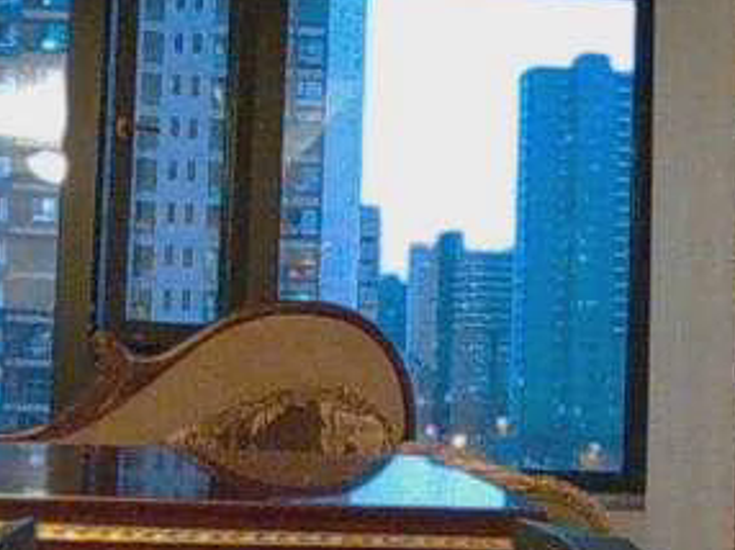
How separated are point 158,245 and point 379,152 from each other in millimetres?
761

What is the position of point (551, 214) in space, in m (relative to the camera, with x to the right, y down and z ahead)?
(0.578, -0.192, 3.335)

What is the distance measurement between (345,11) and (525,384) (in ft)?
4.31

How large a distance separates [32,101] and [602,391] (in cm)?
202.3

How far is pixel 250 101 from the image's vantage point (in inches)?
123.27

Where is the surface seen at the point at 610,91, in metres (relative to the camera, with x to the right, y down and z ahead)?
(0.775, -0.594, 3.412)

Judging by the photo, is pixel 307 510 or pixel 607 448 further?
pixel 607 448

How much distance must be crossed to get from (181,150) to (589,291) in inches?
54.06

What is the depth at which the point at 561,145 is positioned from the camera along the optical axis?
11.036ft

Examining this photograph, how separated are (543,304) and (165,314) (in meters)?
1.20

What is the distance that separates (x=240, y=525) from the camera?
886 mm

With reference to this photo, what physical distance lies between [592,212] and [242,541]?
264.1cm

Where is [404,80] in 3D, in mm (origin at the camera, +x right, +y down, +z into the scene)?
(113, -617, 3272)

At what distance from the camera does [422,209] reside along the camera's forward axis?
10.698 ft

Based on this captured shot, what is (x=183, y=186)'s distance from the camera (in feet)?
10.02

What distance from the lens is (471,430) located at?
3.25 metres

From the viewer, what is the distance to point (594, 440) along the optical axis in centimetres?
333.8

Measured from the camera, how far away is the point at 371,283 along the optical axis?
320.8 cm

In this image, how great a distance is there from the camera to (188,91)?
3069 millimetres
